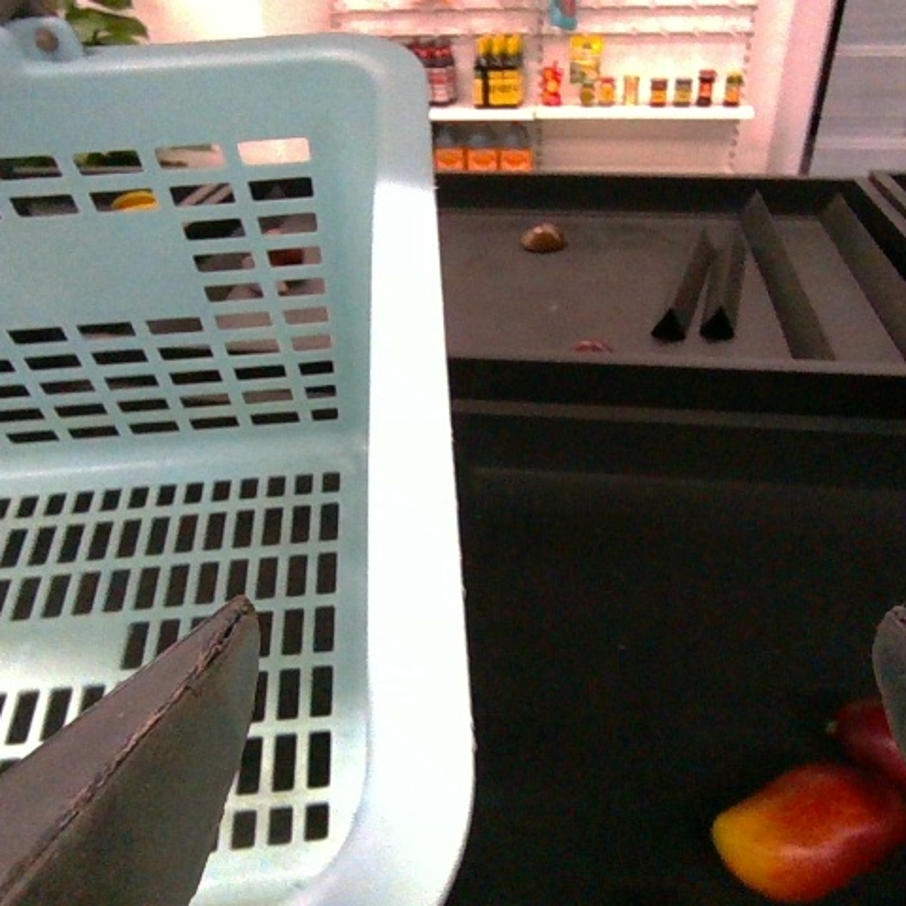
Query: In a list sorted by decreasing x-coordinate, would an object exactly at the image centre come before or after the basket at <174, 397>?
Result: before
Query: Suppose a sheet of paper hides the photo's left half. Would most of the basket at <174, 397> be hidden?
Result: yes
Query: Assuming grippers parked at each side edge of the image and the closer one picks things up, will the left gripper pick up the red-blushed fruit at <825, 822>?
Result: no
Query: Which side of the image, left or right, is nearer to the red-blushed fruit at <825, 822>?
Result: right
